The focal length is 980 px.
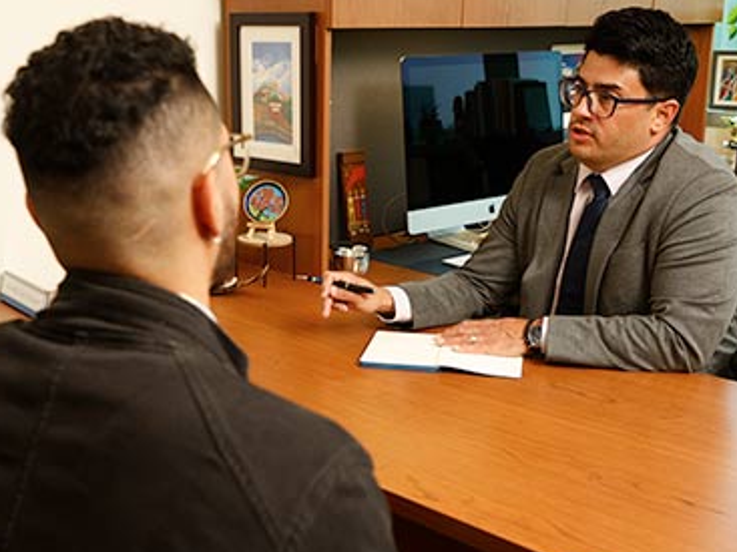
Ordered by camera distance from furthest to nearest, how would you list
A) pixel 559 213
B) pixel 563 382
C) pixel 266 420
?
pixel 559 213 > pixel 563 382 > pixel 266 420

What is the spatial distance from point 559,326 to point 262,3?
1.13 metres

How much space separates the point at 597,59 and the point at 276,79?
801 mm

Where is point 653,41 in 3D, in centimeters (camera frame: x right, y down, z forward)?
(57, -47, 203)

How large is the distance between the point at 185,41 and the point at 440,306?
134 centimetres

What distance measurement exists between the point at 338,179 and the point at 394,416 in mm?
1275

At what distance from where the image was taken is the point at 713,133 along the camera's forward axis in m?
3.91

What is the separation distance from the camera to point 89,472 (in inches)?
28.7

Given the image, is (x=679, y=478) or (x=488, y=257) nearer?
(x=679, y=478)

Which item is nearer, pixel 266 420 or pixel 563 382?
pixel 266 420

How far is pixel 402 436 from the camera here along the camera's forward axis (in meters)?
1.59

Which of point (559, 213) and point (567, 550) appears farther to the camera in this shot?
point (559, 213)

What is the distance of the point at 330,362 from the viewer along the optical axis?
6.28 ft

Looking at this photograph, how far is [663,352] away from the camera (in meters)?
1.94

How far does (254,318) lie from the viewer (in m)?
2.18

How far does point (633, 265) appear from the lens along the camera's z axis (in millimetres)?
2056

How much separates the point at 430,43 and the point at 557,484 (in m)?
1.96

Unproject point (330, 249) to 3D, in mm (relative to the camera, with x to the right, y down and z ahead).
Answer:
(-106, -72, 2703)

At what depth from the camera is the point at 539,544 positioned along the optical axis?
128 cm

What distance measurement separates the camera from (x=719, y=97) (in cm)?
389

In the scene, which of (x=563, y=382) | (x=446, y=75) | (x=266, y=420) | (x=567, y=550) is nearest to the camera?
(x=266, y=420)

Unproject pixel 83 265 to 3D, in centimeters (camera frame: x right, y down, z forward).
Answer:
(-26, -1, 87)

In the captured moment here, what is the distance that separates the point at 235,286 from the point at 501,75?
1.03m
